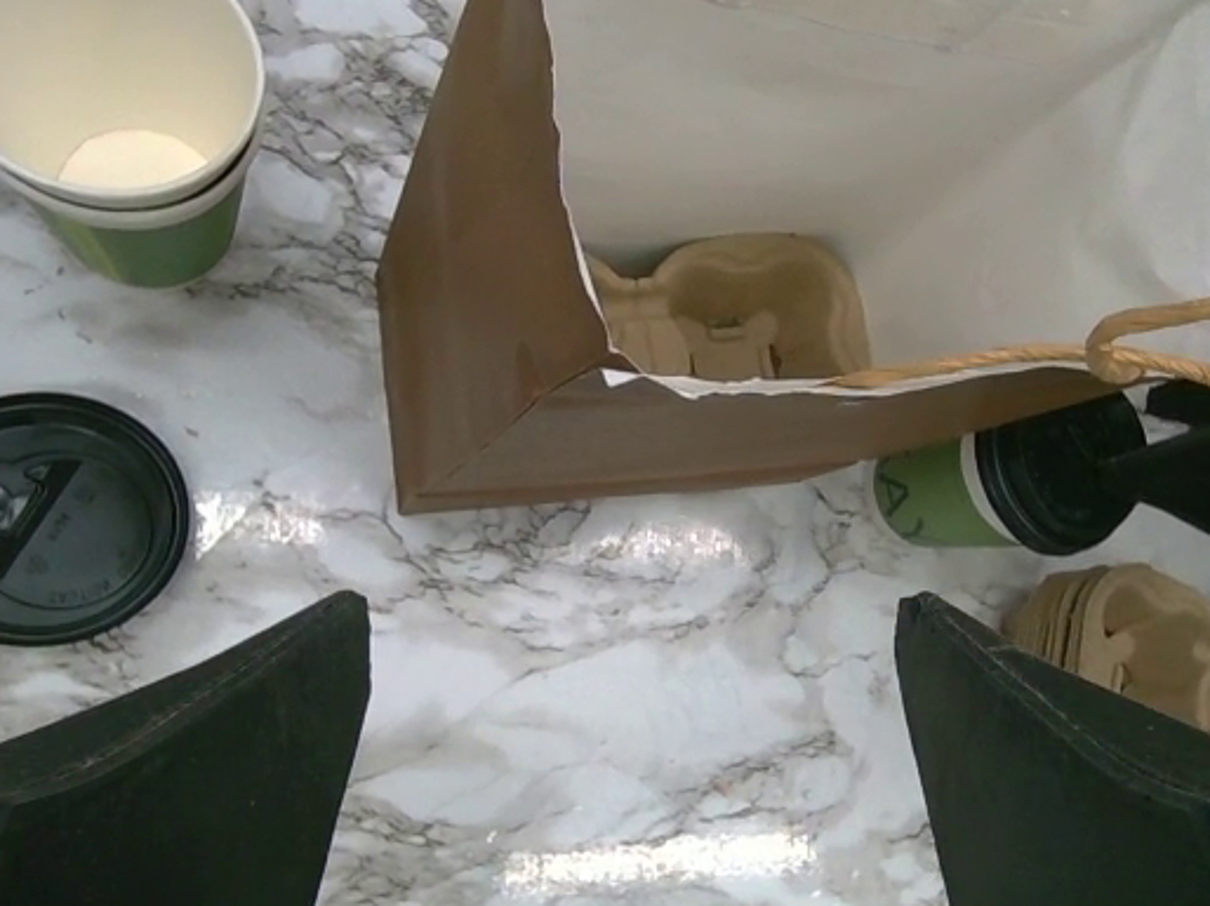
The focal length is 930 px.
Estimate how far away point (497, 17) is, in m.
0.200
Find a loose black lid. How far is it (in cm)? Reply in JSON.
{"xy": [43, 516], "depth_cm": 33.9}
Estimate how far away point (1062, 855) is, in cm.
8.8
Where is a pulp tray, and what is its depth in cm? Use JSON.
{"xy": [726, 309], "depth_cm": 44.3}
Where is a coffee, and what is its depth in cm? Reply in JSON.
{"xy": [1015, 485], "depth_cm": 40.0}
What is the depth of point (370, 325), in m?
0.415
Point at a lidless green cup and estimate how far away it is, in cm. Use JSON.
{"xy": [90, 97], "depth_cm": 33.8}
